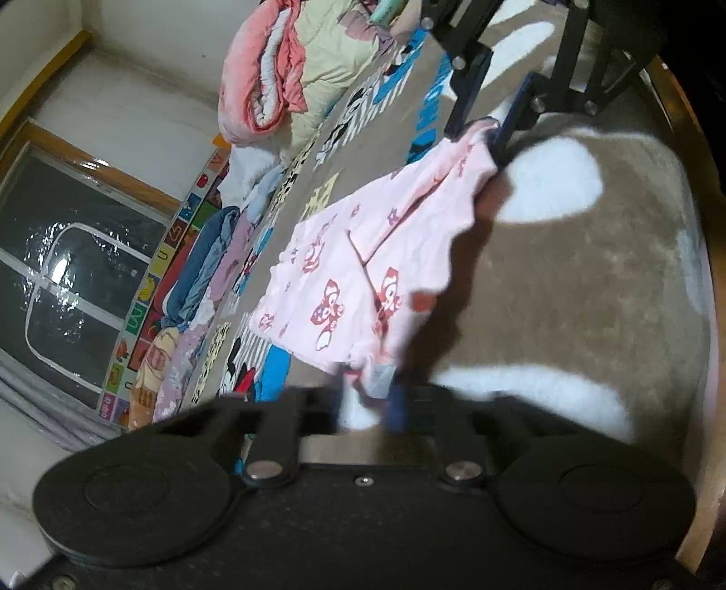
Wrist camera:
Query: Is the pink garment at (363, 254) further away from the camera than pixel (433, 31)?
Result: yes
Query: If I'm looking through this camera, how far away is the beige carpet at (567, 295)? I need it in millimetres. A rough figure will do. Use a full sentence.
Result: From the lens, the beige carpet at (567, 295) is about 105 millimetres away.
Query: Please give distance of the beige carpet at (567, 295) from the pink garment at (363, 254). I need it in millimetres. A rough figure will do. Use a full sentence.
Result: The 3D distance between the beige carpet at (567, 295) and the pink garment at (363, 254) comes to 152 millimetres.
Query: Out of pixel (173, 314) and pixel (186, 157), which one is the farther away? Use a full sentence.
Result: Looking at pixel (173, 314) and pixel (186, 157), the one further back is pixel (186, 157).
